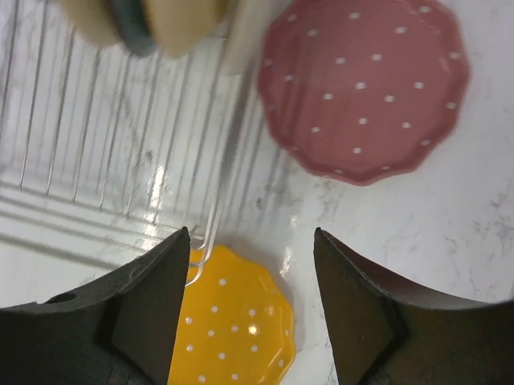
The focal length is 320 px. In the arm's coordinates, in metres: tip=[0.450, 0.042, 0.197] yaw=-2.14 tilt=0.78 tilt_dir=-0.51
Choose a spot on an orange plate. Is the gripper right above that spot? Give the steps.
Orange plate: at (234, 321)
Where the gripper would land: (262, 198)
Gap right in the picture: about -0.030 m
Gap up in the picture: about -0.133 m
Picture right, in the arm's axes = (cos(yaw), sin(yaw)) = (cos(-2.14), sin(-2.14)) = (-0.539, -0.842)
Picture up, in the arm's axes = (-sin(yaw), cos(yaw)) = (0.842, -0.539)
Move = gap right * picture right + gap up * picture up = -0.030 * (-0.539, -0.842) + (-0.133) * (0.842, -0.539) = (-0.096, 0.097) m
Goal = tip + move = (0.450, 0.042) + (-0.096, 0.097) = (0.354, 0.139) m
Length of the move = sqrt((-0.096)^2 + 0.097^2) = 0.136 m
Lined up (within 0.02 m)? 0.136 >= 0.02, so no
